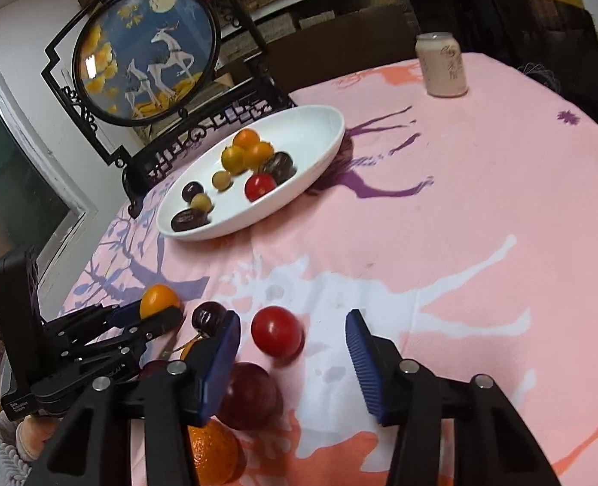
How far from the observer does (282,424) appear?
12.1 centimetres

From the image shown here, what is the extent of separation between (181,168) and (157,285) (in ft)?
1.20

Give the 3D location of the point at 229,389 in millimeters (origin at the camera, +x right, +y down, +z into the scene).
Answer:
(-35, 73, 115)

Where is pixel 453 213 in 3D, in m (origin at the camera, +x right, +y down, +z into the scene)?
(0.111, -0.021, 0.165)

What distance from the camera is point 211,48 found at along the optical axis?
0.37 metres

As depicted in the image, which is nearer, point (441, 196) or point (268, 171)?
point (441, 196)

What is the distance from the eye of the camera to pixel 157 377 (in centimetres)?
6.6

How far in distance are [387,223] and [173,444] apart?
0.599ft

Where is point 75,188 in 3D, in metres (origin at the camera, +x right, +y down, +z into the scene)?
(-1.148, -0.290, 0.983)

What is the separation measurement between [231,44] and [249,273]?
125.2 cm

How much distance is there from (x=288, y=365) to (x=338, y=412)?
0.142ft

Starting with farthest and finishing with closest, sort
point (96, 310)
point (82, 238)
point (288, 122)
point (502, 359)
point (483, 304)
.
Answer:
point (82, 238) > point (288, 122) > point (96, 310) > point (483, 304) > point (502, 359)

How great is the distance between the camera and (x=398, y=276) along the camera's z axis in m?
0.15

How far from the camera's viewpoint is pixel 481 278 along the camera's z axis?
0.418 feet

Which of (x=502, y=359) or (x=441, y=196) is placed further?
(x=441, y=196)

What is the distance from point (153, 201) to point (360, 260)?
1.475 ft

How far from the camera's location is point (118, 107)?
0.38 meters

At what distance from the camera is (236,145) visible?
0.35 metres

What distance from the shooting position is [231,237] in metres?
0.26

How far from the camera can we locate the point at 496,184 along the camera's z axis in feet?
0.53

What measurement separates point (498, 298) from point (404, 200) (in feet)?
0.35

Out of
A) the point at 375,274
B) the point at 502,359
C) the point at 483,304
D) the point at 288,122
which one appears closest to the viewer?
the point at 502,359

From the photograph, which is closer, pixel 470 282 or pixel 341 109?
pixel 470 282
